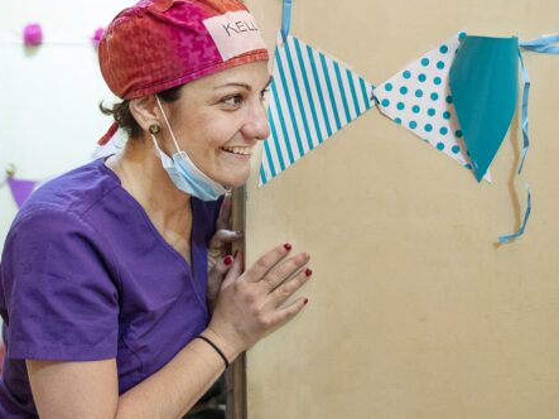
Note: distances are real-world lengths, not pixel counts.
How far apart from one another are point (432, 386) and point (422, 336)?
94 mm

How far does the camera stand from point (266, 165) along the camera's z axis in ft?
3.49

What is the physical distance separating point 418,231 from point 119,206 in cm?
49

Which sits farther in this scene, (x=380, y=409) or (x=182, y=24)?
(x=380, y=409)

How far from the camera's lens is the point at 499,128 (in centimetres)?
108

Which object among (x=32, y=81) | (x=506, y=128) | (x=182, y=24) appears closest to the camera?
(x=182, y=24)

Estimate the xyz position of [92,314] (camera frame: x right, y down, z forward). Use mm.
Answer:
(-257, 145, 901)

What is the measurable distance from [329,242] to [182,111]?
1.08 feet

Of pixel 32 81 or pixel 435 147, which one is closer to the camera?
pixel 435 147

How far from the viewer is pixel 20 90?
3746 millimetres

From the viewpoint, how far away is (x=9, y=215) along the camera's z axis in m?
3.81

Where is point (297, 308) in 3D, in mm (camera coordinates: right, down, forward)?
(29, 163, 1075)

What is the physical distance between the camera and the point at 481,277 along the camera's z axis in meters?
1.12

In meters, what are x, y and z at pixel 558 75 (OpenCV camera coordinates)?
(0.47, -0.22, 1.09)

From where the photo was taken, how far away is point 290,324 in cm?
110

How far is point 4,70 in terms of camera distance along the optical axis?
147 inches

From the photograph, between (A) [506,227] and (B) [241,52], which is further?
(A) [506,227]

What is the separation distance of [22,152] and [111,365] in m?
3.17

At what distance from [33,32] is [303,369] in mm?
3172

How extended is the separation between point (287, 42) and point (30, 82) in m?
3.08

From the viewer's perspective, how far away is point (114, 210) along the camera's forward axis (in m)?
0.98

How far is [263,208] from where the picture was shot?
108cm

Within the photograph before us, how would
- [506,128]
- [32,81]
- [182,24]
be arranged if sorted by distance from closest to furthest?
[182,24] < [506,128] < [32,81]
